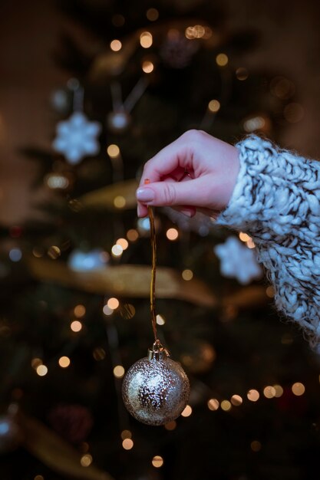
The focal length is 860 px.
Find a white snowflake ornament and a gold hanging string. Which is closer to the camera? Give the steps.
White snowflake ornament: at (77, 137), depth ≈ 145.7 cm
Gold hanging string: at (153, 274), depth ≈ 80.7 cm
Comparison: 80.7 < 145.7
Closer to the camera: gold hanging string
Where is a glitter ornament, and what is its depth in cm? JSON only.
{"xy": [156, 388], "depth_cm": 78.4}
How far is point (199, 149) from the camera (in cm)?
79.5
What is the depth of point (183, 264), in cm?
151.6
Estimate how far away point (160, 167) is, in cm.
81.3
